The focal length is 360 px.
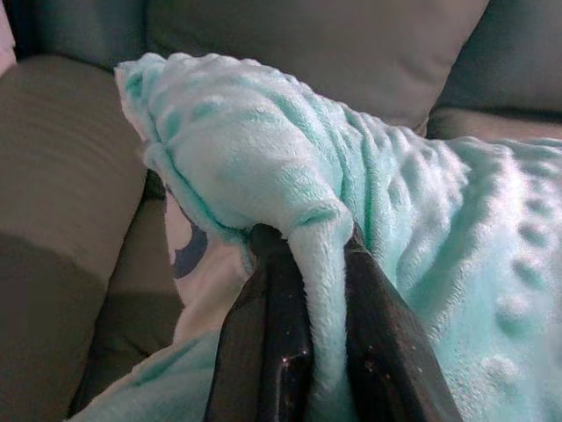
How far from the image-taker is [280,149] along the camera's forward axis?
0.299 feet

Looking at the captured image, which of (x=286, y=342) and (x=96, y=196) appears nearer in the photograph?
(x=286, y=342)

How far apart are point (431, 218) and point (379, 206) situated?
0.027 metres

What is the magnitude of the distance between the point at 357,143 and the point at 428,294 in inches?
2.25

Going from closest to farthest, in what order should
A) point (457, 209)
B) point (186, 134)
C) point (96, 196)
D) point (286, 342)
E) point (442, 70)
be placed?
point (286, 342) → point (186, 134) → point (457, 209) → point (96, 196) → point (442, 70)

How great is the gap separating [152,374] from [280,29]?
477mm

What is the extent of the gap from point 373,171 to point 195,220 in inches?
2.40

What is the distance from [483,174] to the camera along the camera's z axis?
15.8cm

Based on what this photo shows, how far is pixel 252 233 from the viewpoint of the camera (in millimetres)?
94

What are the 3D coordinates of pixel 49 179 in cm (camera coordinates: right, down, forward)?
(-25.5, -3.2, 38.2)

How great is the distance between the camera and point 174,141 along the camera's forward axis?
0.117 meters

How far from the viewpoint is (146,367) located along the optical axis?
9.5cm

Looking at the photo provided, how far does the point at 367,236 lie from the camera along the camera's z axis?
0.353 ft

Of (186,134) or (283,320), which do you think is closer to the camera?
(283,320)

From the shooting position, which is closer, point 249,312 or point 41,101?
point 249,312

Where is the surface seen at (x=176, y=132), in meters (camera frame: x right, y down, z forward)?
(-0.037, -0.026, 0.120)

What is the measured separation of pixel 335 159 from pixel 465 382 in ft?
0.227

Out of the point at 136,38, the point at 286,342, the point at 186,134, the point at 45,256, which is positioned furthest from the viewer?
the point at 136,38

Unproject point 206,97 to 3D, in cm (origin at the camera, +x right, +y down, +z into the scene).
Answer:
(-2.6, -3.7, 11.7)

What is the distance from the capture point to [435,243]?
11.9 centimetres

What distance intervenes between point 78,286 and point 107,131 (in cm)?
22.3

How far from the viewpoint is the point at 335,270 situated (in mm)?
66

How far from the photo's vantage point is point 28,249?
0.327 meters
